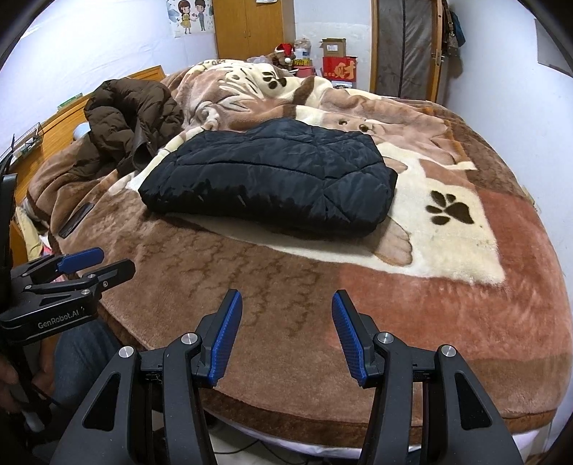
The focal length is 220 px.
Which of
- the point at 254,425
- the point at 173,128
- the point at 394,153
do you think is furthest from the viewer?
the point at 173,128

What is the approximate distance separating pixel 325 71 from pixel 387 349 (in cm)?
289.6

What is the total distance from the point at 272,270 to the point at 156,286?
19.1 centimetres

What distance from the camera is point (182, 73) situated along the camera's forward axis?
807 mm

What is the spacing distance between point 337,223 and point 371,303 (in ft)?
0.417

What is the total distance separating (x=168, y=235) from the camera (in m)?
0.398

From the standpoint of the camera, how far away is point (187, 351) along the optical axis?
2.66 inches

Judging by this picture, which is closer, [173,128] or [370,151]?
[370,151]

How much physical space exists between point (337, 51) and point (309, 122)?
219.4cm

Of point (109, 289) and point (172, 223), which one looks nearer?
point (109, 289)

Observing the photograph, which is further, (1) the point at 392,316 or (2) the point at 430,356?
(1) the point at 392,316

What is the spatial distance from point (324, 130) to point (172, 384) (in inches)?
19.15

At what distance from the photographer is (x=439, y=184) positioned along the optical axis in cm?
44.0

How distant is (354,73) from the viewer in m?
2.081

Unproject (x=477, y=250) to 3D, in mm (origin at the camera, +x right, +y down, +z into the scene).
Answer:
(355, 29, 301)

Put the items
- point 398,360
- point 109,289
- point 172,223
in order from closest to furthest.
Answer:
point 398,360, point 109,289, point 172,223

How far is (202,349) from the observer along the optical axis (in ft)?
0.233

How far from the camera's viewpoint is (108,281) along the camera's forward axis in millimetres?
128

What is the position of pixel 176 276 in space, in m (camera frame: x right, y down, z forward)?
(-0.178, 0.070, 0.326)

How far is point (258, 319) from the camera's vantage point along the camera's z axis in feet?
0.894

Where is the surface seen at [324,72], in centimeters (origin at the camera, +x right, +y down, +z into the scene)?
(45.9, -193.1, 214.9)

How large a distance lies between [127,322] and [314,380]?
0.281 m

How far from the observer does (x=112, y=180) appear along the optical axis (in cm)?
60.0
